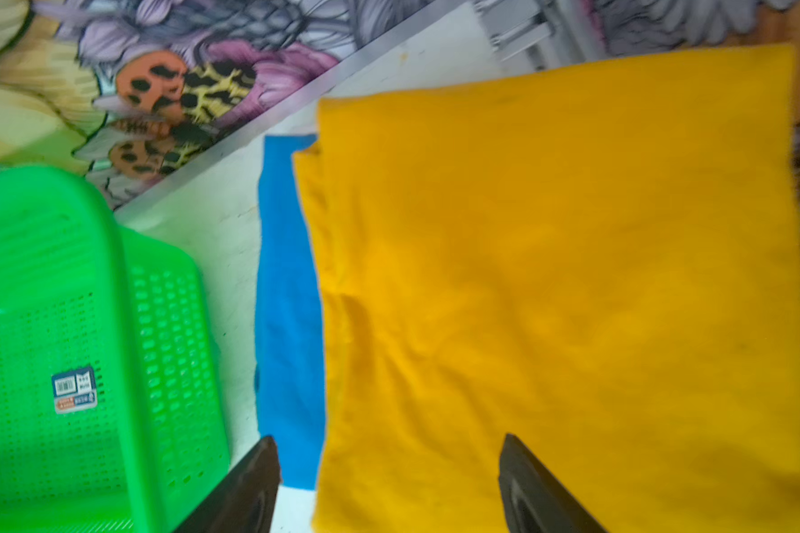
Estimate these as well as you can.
I'd like the distance from the camera to the green basket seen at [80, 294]. I need it in millimeters. Just the number. -> 281
If the gripper were to line up with the green basket, would it shift left or right? -> left
